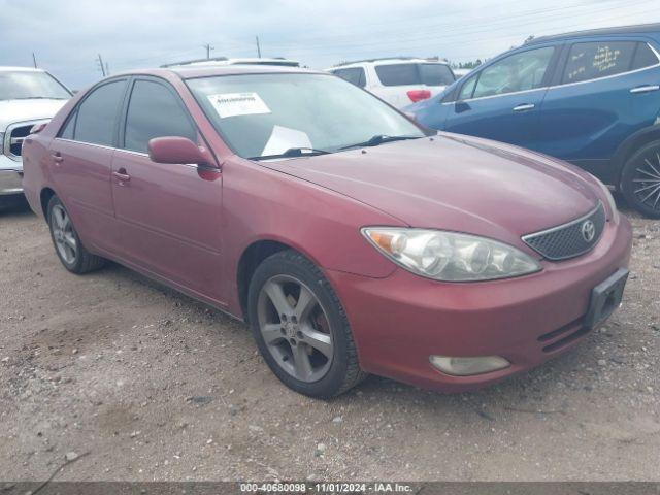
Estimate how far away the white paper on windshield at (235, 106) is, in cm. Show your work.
Edges: (207, 97), (271, 111)
Actual size ≈ 36.3 cm
Size in pixels = √((271 − 207)² + (111 − 97)²) = 66 px
Focal length ≈ 600 px
Depth = focal length × actual size / size in pixels = 600 × 36.3 / 66 = 330.0 cm
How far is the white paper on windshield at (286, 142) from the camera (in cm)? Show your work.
Edges: (262, 151), (312, 145)
Actual size ≈ 27.1 cm
Size in pixels = √((312 − 262)² + (151 − 145)²) = 50 px
Depth = focal length × actual size / size in pixels = 600 × 27.1 / 50 = 325.2 cm
